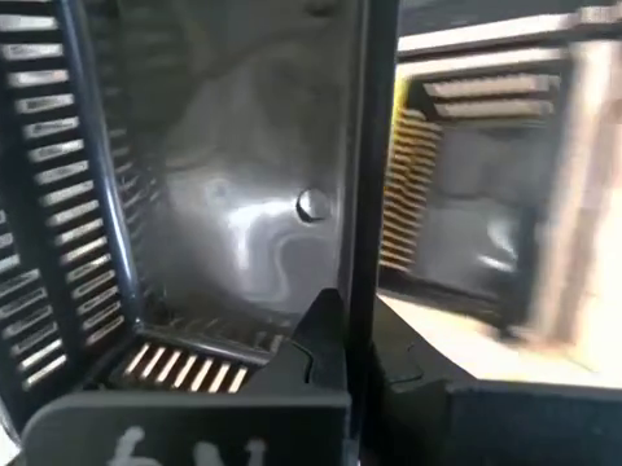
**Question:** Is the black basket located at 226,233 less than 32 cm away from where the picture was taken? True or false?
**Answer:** true

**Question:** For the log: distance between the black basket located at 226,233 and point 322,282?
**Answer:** 4.6 cm

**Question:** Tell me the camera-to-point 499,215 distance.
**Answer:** 29.5 cm

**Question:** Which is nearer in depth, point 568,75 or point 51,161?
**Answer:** point 51,161

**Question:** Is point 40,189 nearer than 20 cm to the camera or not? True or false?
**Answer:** true

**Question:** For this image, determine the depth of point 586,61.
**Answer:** 24.5 cm

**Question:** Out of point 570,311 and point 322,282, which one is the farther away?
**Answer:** point 570,311

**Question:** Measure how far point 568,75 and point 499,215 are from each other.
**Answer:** 9.5 cm

